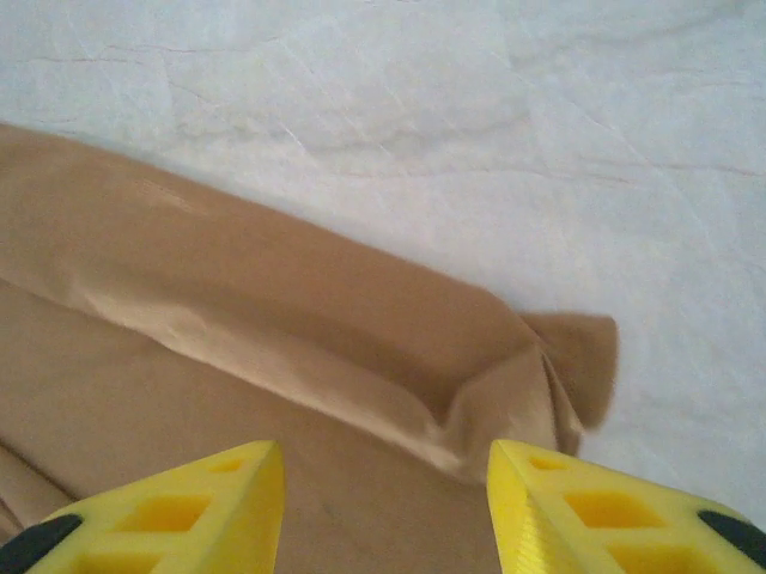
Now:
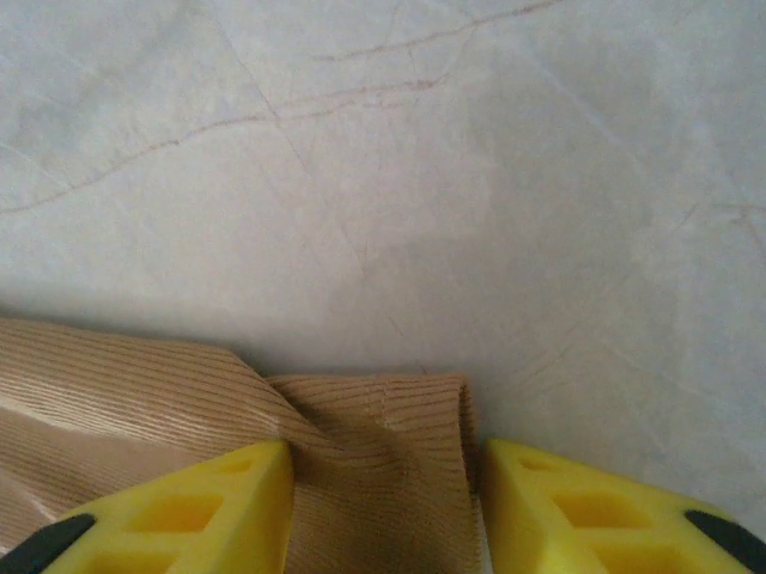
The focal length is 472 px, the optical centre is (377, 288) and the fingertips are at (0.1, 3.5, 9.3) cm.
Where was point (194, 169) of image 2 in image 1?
[492, 185]
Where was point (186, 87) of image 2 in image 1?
[504, 148]
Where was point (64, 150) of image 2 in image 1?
[415, 156]
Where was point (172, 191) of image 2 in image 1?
[474, 192]
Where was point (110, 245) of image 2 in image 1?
[420, 210]
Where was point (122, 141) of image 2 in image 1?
[455, 161]
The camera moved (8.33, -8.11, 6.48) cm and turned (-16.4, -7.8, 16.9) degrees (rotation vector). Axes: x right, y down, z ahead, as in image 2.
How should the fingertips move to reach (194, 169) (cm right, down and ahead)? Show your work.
Match in image 1: (492, 185)
Lens distortion: small
With the camera's turn undone = (492, 185) rotated by (16.4, 7.8, -16.9) degrees = (518, -23)
Shift in x = 518 - 194 = 324 px
Pixels from centre = 518 - 377 = 141 px
Depth = (focal length · move right - pixels from centre · move ahead) / shift = (472 · 8.33 - 141 · 6.48) / 324 = (3931.76 - 913.68) / 324 = 3018.08 / 324 = 9.3 cm
Right of the camera = (x - centre x) · depth / focal length = (194 - 377) · 9.3 / 472 = -3.6 cm
Down from the camera = (y - centre y) · depth / focal length = (169 - 288) · 9.3 / 472 = -2.3 cm
From the fingertips = (right, down, depth) - fingertips = (-3.6, -2.3, 9.3) - (0.1, 3.5, 9.3) = (-3.7, -5.8, 0.0) cm
Would closing now pinch that exact spot? no
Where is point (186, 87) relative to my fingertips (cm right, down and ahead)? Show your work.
Match in image 1: (504, 148)
Lens distortion: small
With the camera's turn undone = (504, 148) rotated by (16.4, 7.8, -16.9) degrees = (522, -78)
Shift in x = 522 - 186 = 336 px
Pixels from centre = 522 - 377 = 145 px
Depth = (focal length · move right - pixels from centre · move ahead) / shift = (472 · 8.33 - 145 · 6.48) / 336 = (3931.76 - 939.6) / 336 = 2992.16 / 336 = 8.9 cm
Right of the camera = (x - centre x) · depth / focal length = (186 - 377) · 8.9 / 472 = -3.6 cm
Down from the camera = (y - centre y) · depth / focal length = (87 - 288) · 8.9 / 472 = -3.8 cm
From the fingertips = (right, down, depth) - fingertips = (-3.6, -3.8, 8.9) - (0.1, 3.5, 9.3) = (-3.7, -7.3, -0.4) cm
Would closing now pinch that exact spot? no
